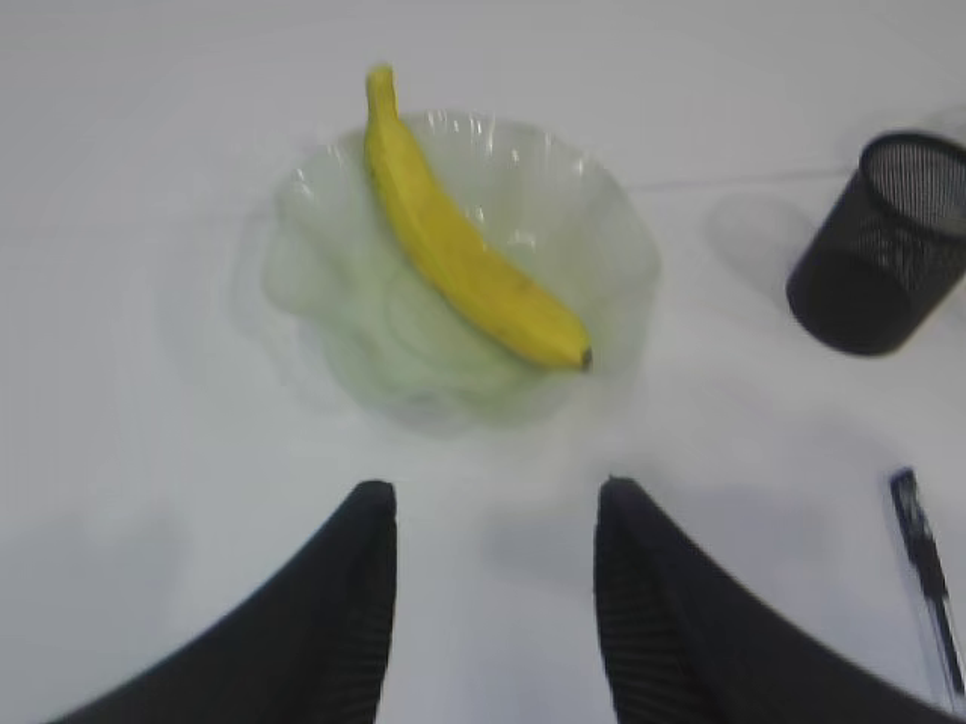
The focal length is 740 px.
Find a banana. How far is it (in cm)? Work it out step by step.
Position in the image: (480, 285)
Edge pixels: (368, 122), (552, 366)
Size in the image = √((552 − 368)² + (366 − 122)²) = 306 px
Actual size ≈ 17.6 cm
Distance from the camera = focal length × actual size / size in the image = 740 × 17.6 / 306 = 42.6 cm
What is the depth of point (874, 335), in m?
0.44
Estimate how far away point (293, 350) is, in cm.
41.7
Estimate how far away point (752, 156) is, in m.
0.55
